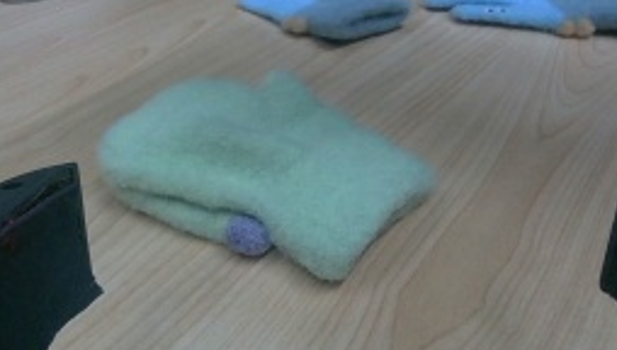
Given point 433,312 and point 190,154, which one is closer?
point 433,312

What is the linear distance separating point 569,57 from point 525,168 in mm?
110

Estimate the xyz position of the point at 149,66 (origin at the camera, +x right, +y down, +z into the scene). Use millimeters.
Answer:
(-90, -61, 294)

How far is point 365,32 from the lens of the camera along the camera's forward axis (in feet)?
0.999

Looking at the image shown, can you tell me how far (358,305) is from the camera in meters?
0.160

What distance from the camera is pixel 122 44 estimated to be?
320mm

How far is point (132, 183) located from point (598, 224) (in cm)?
16.3

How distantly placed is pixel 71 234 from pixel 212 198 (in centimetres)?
9.3

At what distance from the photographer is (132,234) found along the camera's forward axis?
18.7 cm

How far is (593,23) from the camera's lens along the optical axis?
0.299 metres

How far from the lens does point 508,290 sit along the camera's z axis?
16.2 centimetres

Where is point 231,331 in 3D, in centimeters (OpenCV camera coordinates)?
(-2.2, 4.6, 15.3)

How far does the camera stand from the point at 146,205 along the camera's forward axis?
189mm

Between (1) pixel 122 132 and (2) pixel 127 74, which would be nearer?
(1) pixel 122 132

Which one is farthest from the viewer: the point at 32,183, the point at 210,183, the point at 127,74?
the point at 127,74

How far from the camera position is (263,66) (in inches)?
11.32

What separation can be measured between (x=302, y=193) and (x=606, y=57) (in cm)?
20.5

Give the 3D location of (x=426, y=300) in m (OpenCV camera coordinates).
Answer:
(0.035, 0.038, 0.160)

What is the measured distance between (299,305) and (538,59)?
20.2 cm

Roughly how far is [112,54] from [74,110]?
64 mm

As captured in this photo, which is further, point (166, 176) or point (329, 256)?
point (166, 176)

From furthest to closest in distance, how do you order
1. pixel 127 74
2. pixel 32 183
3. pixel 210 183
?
pixel 127 74 > pixel 210 183 > pixel 32 183

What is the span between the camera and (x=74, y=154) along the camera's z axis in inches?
8.99
